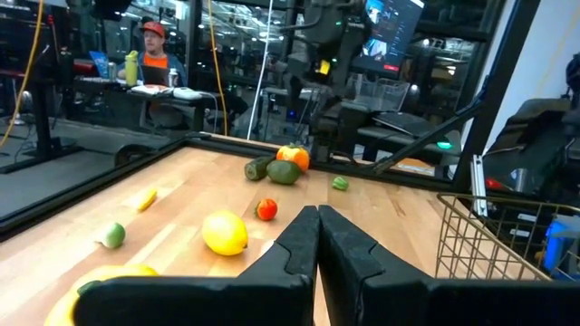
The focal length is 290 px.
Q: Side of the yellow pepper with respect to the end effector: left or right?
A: left
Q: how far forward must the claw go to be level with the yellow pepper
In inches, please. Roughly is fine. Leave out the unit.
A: 2
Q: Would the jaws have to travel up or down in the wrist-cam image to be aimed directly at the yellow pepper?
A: down
